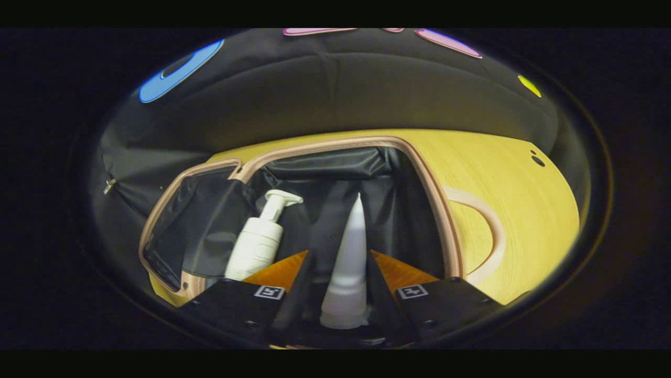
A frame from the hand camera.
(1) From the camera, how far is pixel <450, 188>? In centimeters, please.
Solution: 18.7 cm
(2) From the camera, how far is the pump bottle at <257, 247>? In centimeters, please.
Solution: 13.3 cm
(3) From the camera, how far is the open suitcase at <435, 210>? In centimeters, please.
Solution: 11.6 cm
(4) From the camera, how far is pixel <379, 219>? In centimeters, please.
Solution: 18.0 cm
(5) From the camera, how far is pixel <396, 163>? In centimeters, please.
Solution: 19.5 cm
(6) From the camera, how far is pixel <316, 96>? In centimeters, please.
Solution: 23.7 cm
